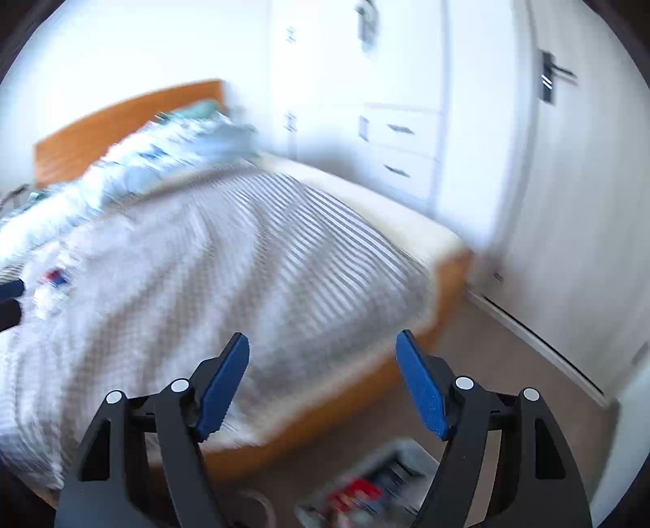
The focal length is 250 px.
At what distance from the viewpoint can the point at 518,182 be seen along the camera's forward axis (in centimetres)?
62.0

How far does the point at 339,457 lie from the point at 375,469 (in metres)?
0.137

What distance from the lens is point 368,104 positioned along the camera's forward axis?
3.378 ft

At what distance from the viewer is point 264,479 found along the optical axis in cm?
43.5

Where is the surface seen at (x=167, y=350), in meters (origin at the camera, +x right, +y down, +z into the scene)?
(-0.179, 0.093, 0.236)

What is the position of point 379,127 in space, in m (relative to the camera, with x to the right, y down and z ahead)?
(0.267, -0.681, 1.042)

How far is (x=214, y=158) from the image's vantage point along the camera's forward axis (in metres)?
0.763

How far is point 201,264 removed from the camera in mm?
368

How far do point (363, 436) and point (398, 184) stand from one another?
3.393 feet

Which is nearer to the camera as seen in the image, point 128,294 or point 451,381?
point 451,381

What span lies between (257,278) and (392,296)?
0.183 metres

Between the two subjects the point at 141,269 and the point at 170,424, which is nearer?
the point at 170,424

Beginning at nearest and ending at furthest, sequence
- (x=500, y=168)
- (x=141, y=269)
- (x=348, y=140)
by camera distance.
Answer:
1. (x=141, y=269)
2. (x=500, y=168)
3. (x=348, y=140)

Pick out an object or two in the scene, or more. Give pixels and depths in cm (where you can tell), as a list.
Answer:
- trash bag (366,491)
- door (568,161)
- grey plank floor (507,365): 66.6 cm

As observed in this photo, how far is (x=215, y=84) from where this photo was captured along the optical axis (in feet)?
4.770

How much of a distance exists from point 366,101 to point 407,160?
38.7cm

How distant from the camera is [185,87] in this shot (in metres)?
1.329

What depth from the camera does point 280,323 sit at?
0.888ft
